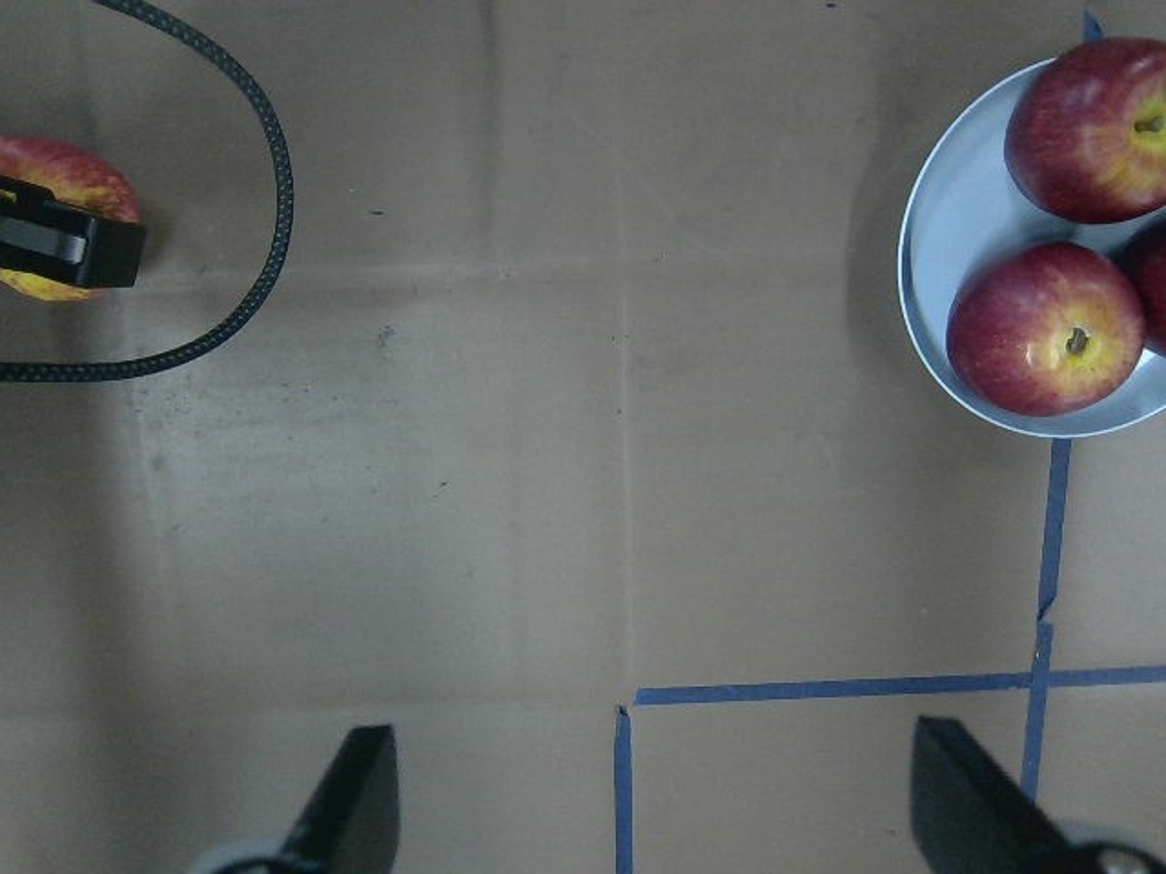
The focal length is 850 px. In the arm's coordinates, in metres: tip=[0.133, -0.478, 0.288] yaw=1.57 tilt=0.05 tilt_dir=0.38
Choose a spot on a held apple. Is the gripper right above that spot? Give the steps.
Held apple: pixel (51, 181)
Going straight down, the gripper lands at: (603, 467)
Offset right in the image ≈ -0.234 m
Offset up in the image ≈ 0.143 m
Image right, in the arm's axes = (cos(yaw), sin(yaw)) = (cos(1.57), sin(1.57)) = (0.001, 1.000)
Image up, in the arm's axes = (-sin(yaw), cos(yaw)) = (-1.000, 0.001)
Move = offset right × image right + offset up × image up = -0.234 × (0.001, 1.000) + 0.143 × (-1.000, 0.001) = (-0.143, -0.234) m
Goal = tip + move = (0.133, -0.478) + (-0.143, -0.234) = (-0.010, -0.712) m
Length of the move = √((-0.143)² + (-0.234)²) = 0.274 m
Lined up (within 0.02 m)? 0.274 ≥ 0.02, so no
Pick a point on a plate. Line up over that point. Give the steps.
Plate: pixel (939, 274)
Going straight down, the gripper lands at: (603, 467)
Offset right in the image ≈ 0.170 m
Offset up in the image ≈ 0.096 m
Image right, in the arm's axes = (cos(yaw), sin(yaw)) = (cos(1.57), sin(1.57)) = (0.001, 1.000)
Image up, in the arm's axes = (-sin(yaw), cos(yaw)) = (-1.000, 0.001)
Move = offset right × image right + offset up × image up = 0.170 × (0.001, 1.000) + 0.096 × (-1.000, 0.001) = (-0.096, 0.170) m
Goal = tip + move = (0.133, -0.478) + (-0.096, 0.170) = (0.037, -0.308) m
Length of the move = √((-0.096)² + 0.170²) = 0.195 m
Already lined up (within 0.02 m)? 0.195 ≥ 0.02, so no
